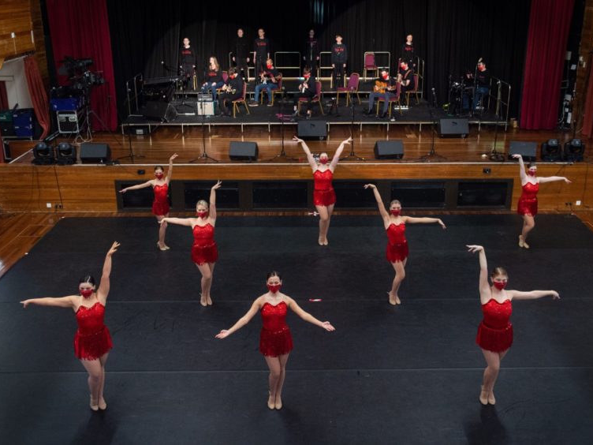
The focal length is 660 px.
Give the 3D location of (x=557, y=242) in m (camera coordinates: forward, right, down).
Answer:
(10.24, 4.05, 0.31)

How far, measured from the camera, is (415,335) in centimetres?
757

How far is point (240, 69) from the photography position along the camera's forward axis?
1589 cm

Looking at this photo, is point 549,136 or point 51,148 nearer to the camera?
point 51,148

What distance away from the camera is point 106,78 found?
47.0ft

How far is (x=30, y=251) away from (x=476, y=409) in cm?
708

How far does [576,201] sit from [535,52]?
393 centimetres

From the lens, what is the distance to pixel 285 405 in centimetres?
636

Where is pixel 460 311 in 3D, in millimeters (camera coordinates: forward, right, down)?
(8131, 2025, 1093)

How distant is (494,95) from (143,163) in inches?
341

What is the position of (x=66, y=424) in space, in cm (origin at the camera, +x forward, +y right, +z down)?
(613, -212, 186)

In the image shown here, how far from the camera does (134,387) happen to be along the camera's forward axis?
6.68 meters

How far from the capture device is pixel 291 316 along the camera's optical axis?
26.7 ft

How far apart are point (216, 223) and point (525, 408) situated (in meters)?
6.32

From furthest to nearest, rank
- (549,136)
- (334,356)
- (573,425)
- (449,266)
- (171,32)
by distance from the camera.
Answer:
(171,32) → (549,136) → (449,266) → (334,356) → (573,425)

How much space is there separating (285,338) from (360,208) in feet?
20.3

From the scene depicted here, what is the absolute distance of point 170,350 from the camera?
7.34 meters

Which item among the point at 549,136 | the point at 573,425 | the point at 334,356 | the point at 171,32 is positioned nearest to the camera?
the point at 573,425

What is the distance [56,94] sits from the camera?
13.5 m

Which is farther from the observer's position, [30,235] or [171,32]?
[171,32]

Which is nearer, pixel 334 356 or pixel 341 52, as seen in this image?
pixel 334 356

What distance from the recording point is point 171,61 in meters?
17.0

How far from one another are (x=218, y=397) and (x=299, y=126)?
767 centimetres
